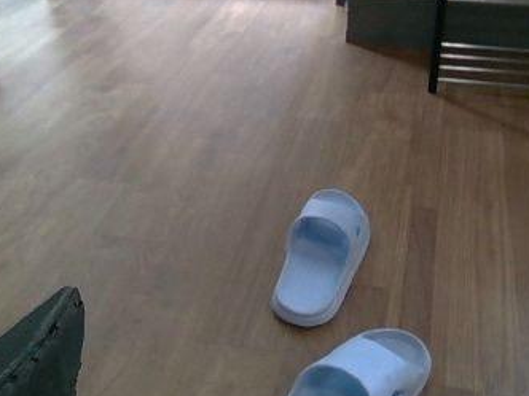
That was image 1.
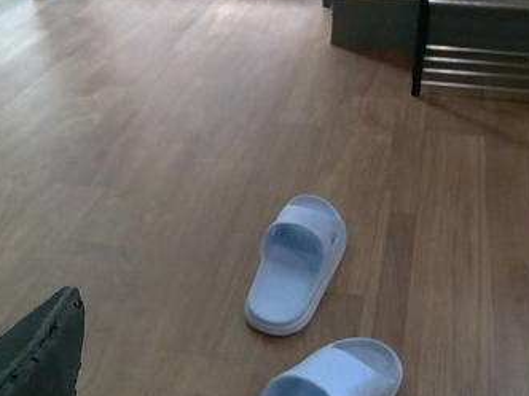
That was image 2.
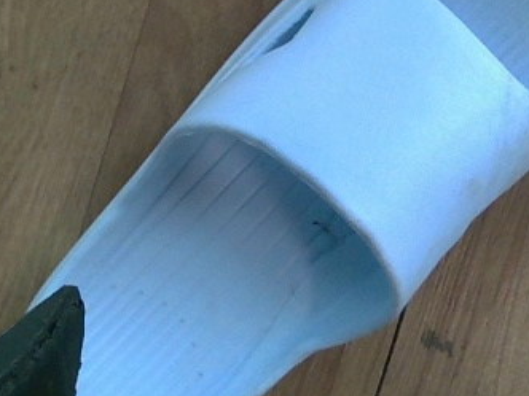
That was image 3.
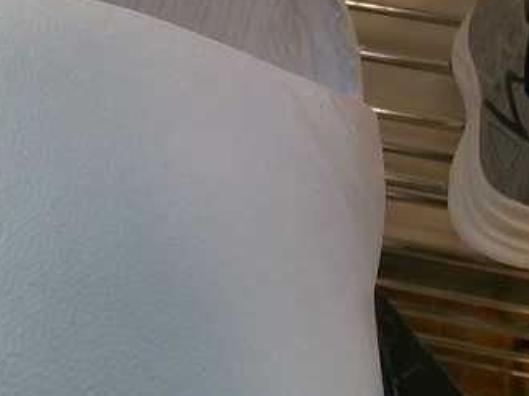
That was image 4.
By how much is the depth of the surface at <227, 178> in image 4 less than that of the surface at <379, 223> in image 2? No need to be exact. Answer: 0.8m.
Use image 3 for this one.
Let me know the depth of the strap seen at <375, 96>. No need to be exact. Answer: Around 0.2m.
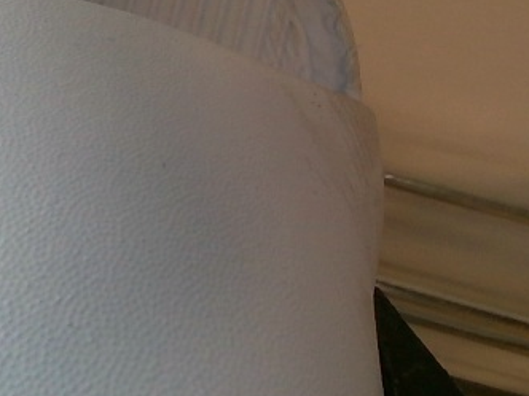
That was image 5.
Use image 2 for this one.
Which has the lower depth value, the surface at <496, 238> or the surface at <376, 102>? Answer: The surface at <496, 238>.
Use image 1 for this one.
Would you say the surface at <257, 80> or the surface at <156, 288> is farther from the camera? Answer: The surface at <257, 80>.
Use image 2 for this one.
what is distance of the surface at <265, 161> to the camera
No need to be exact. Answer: Around 1.1m.
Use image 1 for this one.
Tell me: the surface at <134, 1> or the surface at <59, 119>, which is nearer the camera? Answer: The surface at <59, 119>.
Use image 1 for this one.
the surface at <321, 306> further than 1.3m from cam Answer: No.
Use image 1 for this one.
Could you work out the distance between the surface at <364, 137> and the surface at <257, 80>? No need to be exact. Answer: Around 0.3m.
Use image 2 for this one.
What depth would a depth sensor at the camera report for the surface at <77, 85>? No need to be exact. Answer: Around 1.3m.
